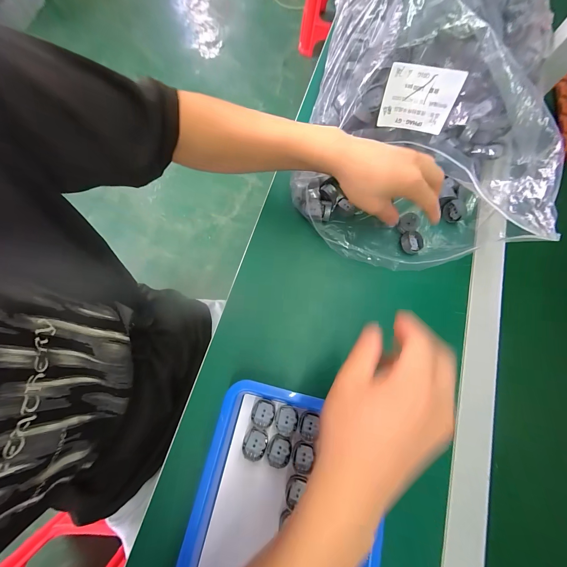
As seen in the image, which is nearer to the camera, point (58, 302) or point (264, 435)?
point (58, 302)

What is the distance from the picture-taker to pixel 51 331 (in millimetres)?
211

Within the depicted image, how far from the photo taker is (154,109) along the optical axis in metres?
0.248

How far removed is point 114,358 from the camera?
262 mm

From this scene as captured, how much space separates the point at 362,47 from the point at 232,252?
918 millimetres

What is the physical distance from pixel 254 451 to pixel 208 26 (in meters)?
2.182

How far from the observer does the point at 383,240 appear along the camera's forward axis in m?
0.340

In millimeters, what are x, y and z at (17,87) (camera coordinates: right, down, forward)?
(-174, -128, 164)

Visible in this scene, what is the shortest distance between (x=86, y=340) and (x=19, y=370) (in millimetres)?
56

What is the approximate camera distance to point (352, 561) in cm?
14.5

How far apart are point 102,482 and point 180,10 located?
7.481 ft

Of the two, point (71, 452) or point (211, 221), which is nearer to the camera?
point (71, 452)

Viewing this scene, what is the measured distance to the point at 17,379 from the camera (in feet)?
0.579

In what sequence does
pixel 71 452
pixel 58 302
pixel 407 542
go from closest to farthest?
pixel 58 302 < pixel 71 452 < pixel 407 542

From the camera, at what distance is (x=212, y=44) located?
149.1 cm

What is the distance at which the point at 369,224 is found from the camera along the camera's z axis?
0.344 meters

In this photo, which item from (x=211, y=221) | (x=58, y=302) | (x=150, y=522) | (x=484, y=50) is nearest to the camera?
(x=58, y=302)

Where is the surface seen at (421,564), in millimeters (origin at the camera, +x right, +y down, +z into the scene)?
(265, 537, 479)

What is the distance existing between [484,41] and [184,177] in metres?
1.203

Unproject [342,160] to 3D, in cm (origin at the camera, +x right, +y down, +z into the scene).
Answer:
(6.1, -12.7, 25.8)

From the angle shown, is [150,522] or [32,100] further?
[150,522]

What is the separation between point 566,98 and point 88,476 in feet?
3.031

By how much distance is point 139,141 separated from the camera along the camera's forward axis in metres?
0.260
